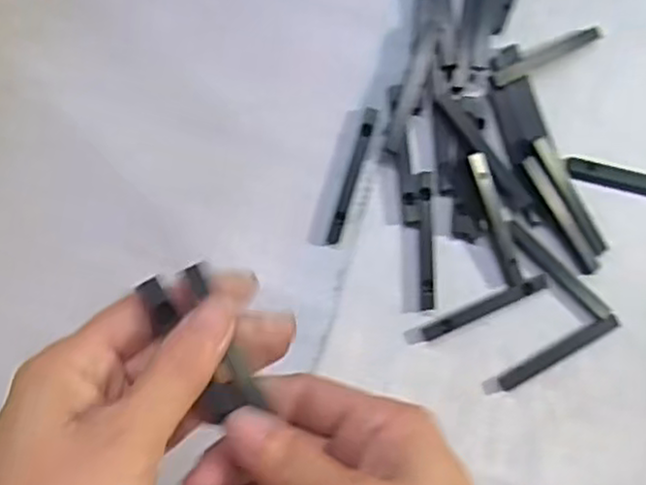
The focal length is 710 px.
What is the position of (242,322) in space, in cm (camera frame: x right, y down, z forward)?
(-2.9, 2.9, 25.8)

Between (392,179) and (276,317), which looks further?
(392,179)

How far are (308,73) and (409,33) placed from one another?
0.061 m

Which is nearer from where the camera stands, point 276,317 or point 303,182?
point 276,317

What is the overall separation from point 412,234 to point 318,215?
0.053 m

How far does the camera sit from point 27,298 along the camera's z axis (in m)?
0.382

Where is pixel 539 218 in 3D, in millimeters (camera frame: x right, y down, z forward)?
(122, -13, 397)

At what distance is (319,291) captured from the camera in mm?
391

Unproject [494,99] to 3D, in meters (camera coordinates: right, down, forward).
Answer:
(0.097, -0.081, 0.401)

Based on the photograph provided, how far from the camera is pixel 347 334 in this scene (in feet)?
1.284

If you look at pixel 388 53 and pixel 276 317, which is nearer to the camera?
pixel 276 317

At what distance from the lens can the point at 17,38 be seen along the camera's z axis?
14.79 inches

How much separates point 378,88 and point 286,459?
0.230 m

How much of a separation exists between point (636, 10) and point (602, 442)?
0.824 feet

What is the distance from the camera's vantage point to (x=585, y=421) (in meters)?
0.404

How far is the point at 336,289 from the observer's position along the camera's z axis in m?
0.392

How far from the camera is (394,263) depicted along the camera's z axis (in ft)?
1.297

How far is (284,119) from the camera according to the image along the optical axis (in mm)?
394

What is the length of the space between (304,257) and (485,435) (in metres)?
0.141

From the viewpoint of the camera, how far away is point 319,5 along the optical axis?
0.396m

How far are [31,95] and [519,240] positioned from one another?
0.273 meters
